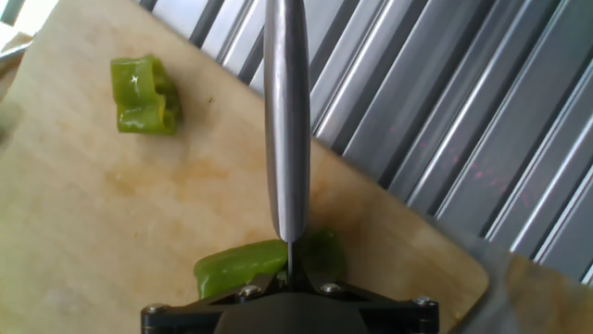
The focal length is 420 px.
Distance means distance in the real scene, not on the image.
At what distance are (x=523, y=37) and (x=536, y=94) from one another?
39 millimetres

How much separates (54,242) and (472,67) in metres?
0.302

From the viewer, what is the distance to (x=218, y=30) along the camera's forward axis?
28.1 cm

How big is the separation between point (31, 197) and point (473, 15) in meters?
0.315

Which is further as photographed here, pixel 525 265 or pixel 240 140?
pixel 525 265

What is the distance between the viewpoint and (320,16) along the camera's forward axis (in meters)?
0.280

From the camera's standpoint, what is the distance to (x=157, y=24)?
0.263m

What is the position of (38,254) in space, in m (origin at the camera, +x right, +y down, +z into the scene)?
(-0.174, 0.061, 0.280)

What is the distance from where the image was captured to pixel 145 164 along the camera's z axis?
27.2 cm

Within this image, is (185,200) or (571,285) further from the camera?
(571,285)

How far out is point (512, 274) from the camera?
29.4cm

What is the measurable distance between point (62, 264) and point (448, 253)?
0.257 m

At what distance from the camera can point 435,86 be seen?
283mm

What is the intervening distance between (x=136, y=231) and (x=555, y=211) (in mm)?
284

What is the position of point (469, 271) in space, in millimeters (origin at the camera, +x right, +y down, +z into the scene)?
(113, 72, 279)

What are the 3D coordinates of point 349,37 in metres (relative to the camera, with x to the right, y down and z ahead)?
(0.034, -0.084, 0.281)

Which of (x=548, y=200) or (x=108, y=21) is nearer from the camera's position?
(x=108, y=21)

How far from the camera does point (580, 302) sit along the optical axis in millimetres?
296

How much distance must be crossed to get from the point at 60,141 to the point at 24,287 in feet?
0.338

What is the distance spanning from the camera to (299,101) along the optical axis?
0.148 metres

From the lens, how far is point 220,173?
27.1cm
